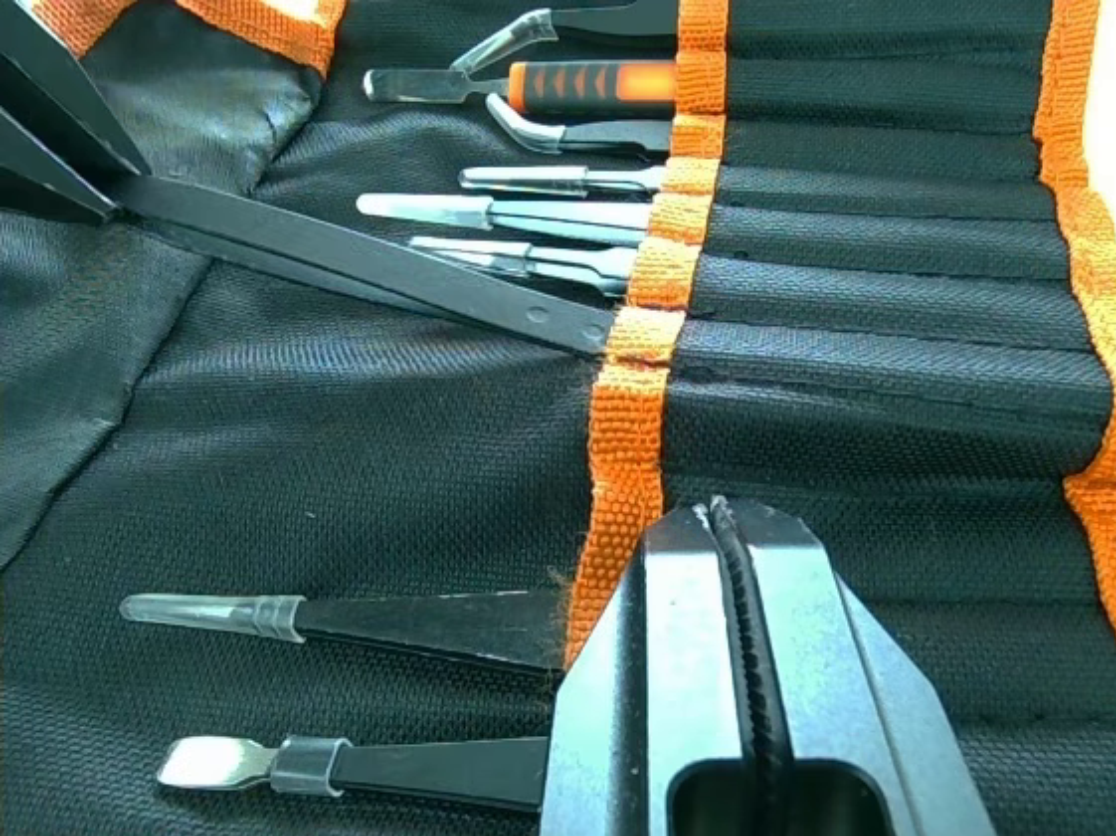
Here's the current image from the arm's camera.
- depth from camera for the orange-and-black grip located at (599, 88)
In inches, please. Digits only.
= 6.1
- Let me know the length of the orange-and-black grip located at (599, 88). In inches, please. Digits only.
= 1.3
